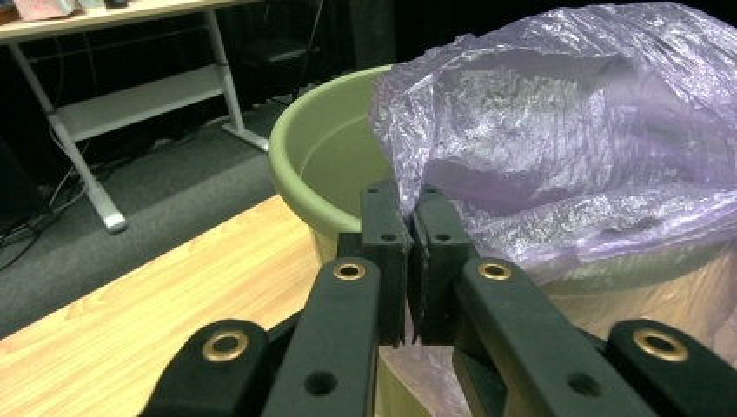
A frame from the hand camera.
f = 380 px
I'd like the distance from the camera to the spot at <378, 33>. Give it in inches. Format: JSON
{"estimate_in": 54.3}
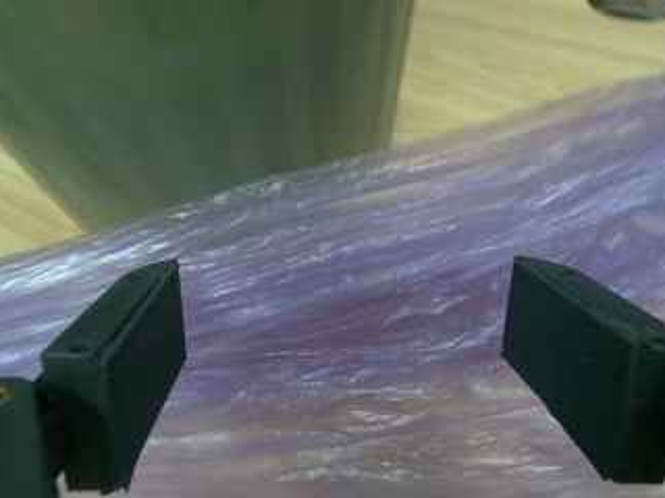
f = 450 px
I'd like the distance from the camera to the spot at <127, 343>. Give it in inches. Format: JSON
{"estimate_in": 2.8}
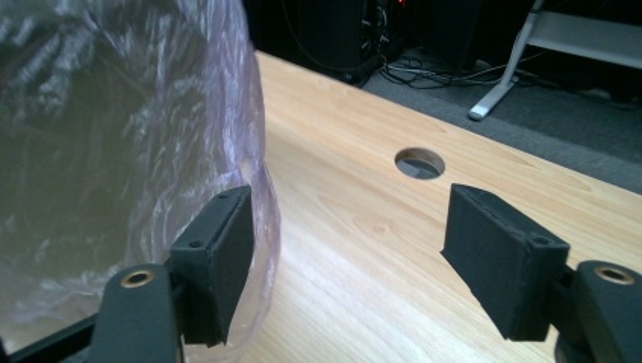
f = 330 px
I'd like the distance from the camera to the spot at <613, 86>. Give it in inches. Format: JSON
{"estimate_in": 62.7}
